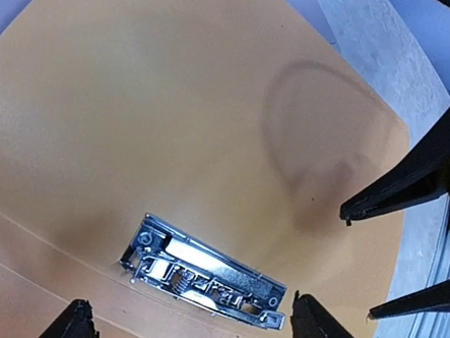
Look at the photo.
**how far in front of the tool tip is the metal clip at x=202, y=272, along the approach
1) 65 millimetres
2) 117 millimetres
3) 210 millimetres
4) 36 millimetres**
1

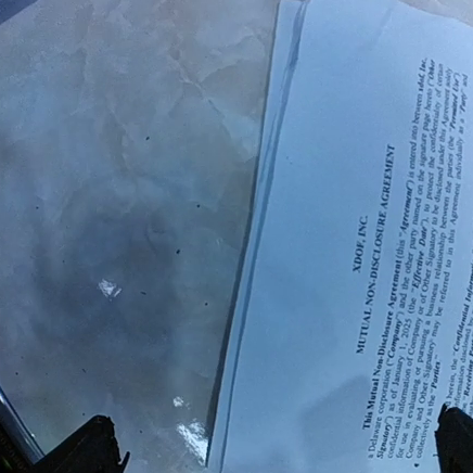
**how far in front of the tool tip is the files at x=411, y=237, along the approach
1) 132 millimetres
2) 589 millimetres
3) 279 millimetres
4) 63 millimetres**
4

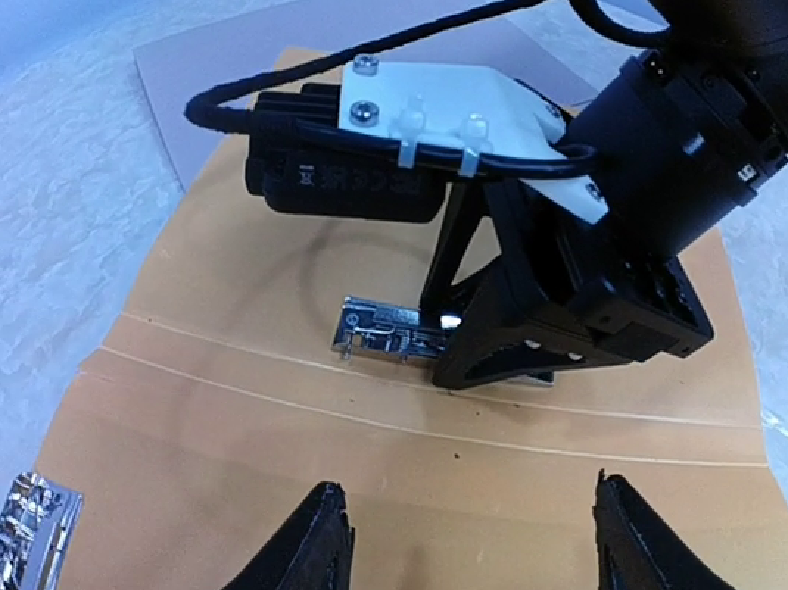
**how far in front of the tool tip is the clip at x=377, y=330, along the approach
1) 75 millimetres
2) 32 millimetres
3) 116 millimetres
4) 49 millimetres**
3

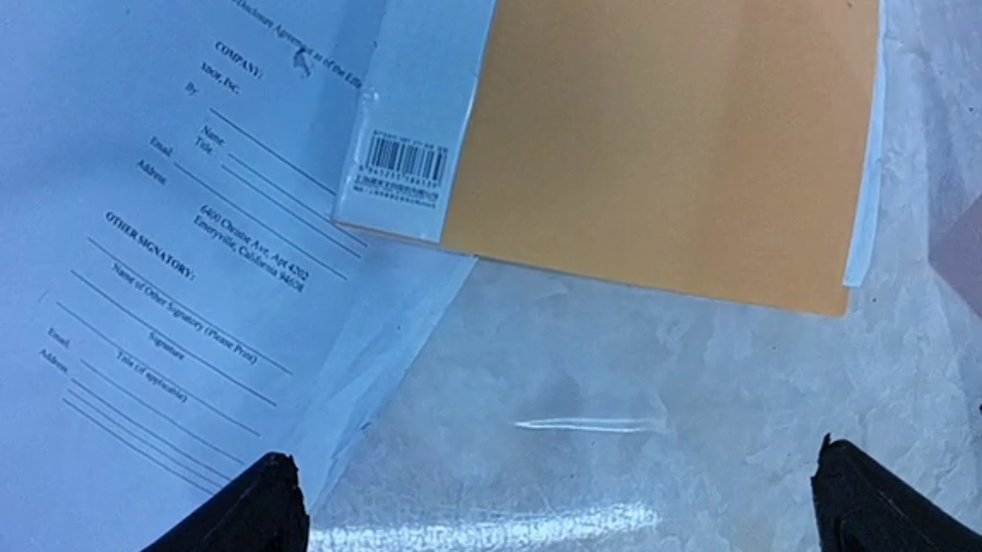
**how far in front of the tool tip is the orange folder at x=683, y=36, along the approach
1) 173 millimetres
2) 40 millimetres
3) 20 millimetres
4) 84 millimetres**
1

